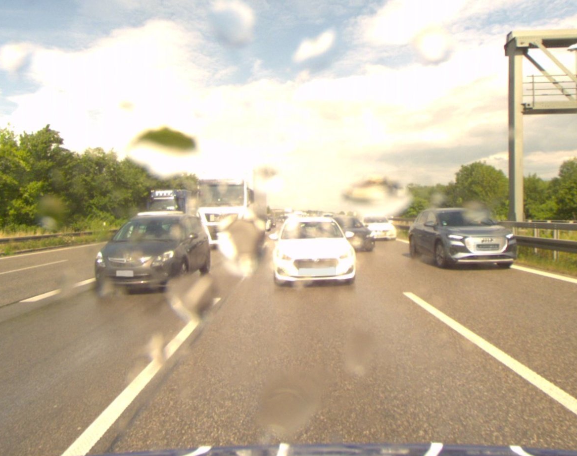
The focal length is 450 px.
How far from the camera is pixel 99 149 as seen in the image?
50.0m

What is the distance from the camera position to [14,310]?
8.45 m

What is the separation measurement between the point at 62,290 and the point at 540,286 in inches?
423

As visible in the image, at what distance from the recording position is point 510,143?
54.1 ft

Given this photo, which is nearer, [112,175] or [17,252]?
[17,252]

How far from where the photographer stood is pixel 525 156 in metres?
16.3

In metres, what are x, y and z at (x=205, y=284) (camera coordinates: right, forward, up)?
(-2.02, 11.00, -1.38)

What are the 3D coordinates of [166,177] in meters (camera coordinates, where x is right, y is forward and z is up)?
(-15.34, 56.35, 6.42)

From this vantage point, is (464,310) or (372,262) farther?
(372,262)

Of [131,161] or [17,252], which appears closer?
[17,252]

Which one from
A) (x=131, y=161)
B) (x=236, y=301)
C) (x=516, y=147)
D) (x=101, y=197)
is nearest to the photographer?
(x=236, y=301)

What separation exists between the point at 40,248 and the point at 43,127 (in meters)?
13.3

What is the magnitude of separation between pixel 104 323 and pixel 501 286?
25.8 ft

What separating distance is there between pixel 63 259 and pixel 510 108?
18551 mm

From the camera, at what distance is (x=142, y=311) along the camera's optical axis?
8.35m

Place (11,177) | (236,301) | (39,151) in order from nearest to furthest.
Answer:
(236,301) < (11,177) < (39,151)

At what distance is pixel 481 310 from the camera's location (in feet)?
24.5

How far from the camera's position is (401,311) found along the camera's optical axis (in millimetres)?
7513

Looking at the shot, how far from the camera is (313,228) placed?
11371 millimetres

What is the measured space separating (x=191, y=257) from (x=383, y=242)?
15172mm

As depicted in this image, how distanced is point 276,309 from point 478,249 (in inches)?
245

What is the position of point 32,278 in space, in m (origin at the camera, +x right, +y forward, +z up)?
(-7.47, 13.13, -1.45)

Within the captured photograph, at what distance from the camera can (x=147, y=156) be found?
5670cm
